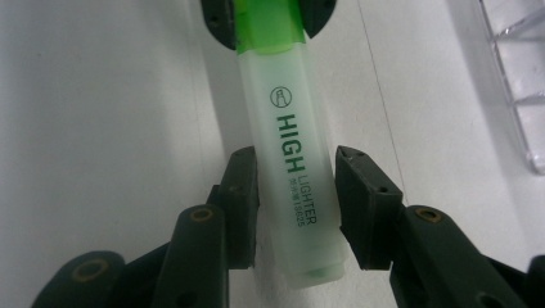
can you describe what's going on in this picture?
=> a highlighter with a pale, see-through body and a green cap sits between the dark jaws of a gripper. the surface behind it is plain and whitish. part of a clear plastic or wire-like object shows at the right edge.
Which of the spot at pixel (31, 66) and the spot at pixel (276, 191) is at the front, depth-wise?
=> spot at pixel (276, 191)
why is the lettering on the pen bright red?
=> it isn't, it's dark green
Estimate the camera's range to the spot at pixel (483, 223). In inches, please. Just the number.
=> 5.6
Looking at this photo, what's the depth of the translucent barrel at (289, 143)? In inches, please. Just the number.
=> 3.3
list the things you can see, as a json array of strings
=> ["highlighter", "gripper fingers", "white surface", "clear rack-like object"]
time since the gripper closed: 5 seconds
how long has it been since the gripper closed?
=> it's been 5 seconds since the gripper closed.
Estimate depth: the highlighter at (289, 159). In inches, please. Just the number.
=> 3.3
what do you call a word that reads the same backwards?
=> a palindrome
